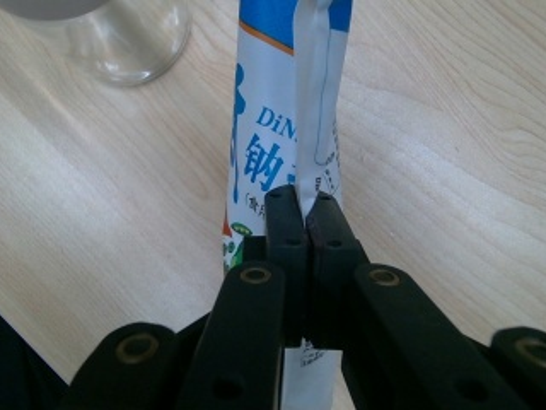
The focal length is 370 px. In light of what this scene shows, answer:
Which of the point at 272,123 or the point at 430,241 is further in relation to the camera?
the point at 430,241

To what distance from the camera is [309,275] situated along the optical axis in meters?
0.08

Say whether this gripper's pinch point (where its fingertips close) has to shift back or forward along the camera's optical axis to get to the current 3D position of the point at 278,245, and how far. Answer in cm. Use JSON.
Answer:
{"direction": "back", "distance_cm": 3.2}

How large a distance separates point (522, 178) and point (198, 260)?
0.19 meters

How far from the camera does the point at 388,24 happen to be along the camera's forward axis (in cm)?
21.9

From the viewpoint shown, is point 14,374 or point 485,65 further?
point 14,374

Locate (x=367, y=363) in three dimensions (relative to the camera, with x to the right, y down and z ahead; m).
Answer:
(0.017, 0.028, 0.066)

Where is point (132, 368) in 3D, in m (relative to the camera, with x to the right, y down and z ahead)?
(-0.020, 0.023, 0.052)

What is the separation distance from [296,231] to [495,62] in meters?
0.20

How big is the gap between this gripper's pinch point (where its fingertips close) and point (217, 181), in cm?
11.2

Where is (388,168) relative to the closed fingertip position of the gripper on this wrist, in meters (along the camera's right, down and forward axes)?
(0.060, -0.028, 0.104)

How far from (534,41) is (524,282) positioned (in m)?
0.14

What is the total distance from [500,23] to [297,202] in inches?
8.08

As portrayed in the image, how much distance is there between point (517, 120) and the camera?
0.22 metres

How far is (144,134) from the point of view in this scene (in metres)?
0.22

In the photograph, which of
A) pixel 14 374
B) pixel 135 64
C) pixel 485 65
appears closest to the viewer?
pixel 135 64

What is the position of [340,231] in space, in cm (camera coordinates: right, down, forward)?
(1.5, 0.6, 8.5)

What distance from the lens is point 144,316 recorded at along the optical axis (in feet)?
0.70

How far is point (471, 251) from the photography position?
0.22 m

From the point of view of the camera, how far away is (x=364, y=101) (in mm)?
218

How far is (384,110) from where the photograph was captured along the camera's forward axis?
21.8 centimetres

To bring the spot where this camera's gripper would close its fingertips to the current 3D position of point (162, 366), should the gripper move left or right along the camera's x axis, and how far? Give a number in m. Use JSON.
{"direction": "left", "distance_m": 0.022}

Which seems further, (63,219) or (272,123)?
(63,219)

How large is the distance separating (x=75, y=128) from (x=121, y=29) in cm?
7.9

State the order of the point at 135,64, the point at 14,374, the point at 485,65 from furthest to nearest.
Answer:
the point at 14,374 → the point at 485,65 → the point at 135,64

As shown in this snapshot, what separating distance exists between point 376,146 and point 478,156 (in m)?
0.06

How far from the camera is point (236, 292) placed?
2.66 inches
